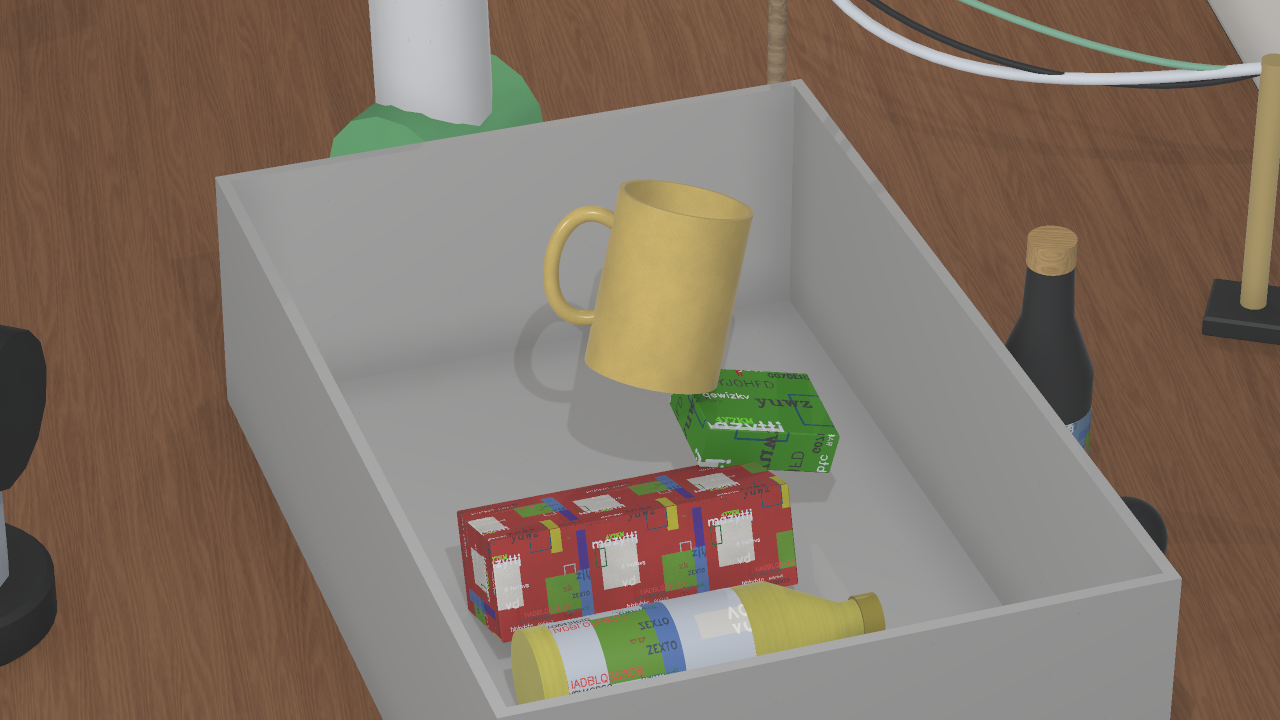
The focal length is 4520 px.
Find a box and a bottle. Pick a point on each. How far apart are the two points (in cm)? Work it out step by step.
Box: pixel (625, 544), depth ≈ 271.9 cm
Bottle: pixel (680, 636), depth ≈ 264.9 cm
Gap in the image plane ≈ 6.0 cm
Depth gap = 271.9 − 264.9 = 7.0 cm
Total distance = √(gap in the image plane² + depth gap²) = √(6.0² + 7.0²) = 9.2 cm
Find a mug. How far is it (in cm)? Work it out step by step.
Position in the image: (659, 284)
Edges: (544, 261), (734, 301)
Apparent span = √((734 − 544)² + (301 − 261)²) = 194 px
True span ≈ 11.9 cm
Distance from the camera = focal length × true span ÷ apparent span = 4520 × 11.9 ÷ 194 = 277.3 cm
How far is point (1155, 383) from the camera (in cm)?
300.0
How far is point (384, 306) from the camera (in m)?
2.97
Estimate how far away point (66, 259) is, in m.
3.13
